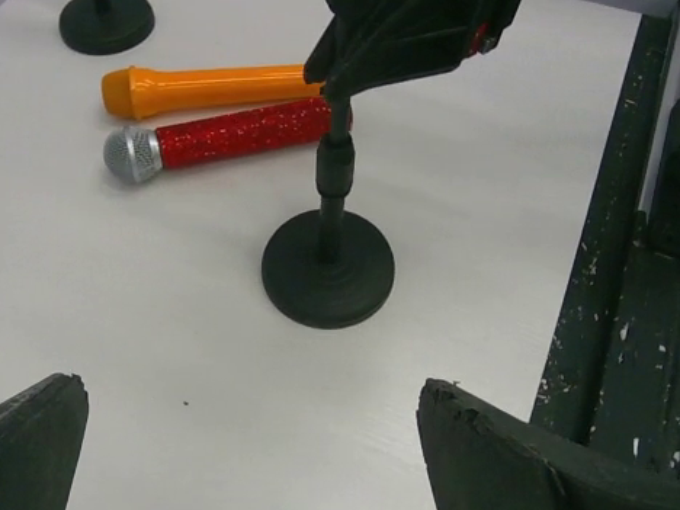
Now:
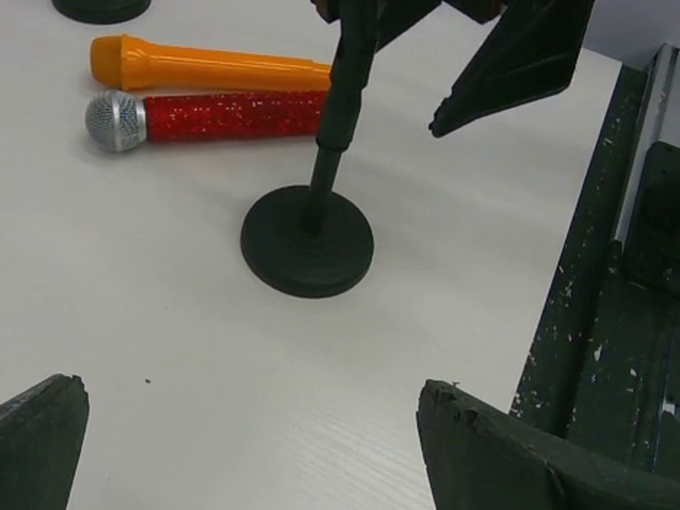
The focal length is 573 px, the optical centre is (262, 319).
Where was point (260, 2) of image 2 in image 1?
[260, 6]
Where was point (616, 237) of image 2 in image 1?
[640, 207]
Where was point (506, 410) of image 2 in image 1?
[526, 400]
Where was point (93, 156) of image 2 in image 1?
[113, 188]
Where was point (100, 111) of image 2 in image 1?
[116, 148]
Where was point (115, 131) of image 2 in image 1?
[132, 165]
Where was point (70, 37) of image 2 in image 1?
[81, 72]
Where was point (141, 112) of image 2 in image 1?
[154, 143]
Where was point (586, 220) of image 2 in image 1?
[608, 192]
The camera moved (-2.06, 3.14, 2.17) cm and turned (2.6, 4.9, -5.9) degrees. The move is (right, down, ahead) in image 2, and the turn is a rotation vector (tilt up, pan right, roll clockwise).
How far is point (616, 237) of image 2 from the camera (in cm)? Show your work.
Match in image 1: (640, 207)
Lens distortion: small
With the camera's turn undone = (640, 207) rotated by (-2.6, -4.9, 5.9) degrees = (579, 273)
Parallax in x = 579 − 616 = -37 px
Pixels from centre = 579 − 262 = 317 px
Depth = (focal length × move right − pixels from centre × move ahead) ÷ parallax = (573 × (-2.06) − 317 × 2.17) ÷ (-37) = (-1180.38 − 687.89) ÷ (-37) = -1868.27 ÷ (-37) = 50.5 cm
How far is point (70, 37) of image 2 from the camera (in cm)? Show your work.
Match in image 1: (81, 72)
Lens distortion: small
With the camera's turn undone = (81, 72) rotated by (-2.6, -4.9, 5.9) degrees = (55, 76)
Parallax in y = 76 − 37 = 39 px
Pixels from centre = 76 − 319 = -243 px
Depth = (focal length × move down − pixels from centre × move ahead) ÷ parallax = (573 × 3.14 − (-243) × 2.17) ÷ 39 = (1799.22 − (-527.31)) ÷ 39 = 2326.53 ÷ 39 = 59.7 cm
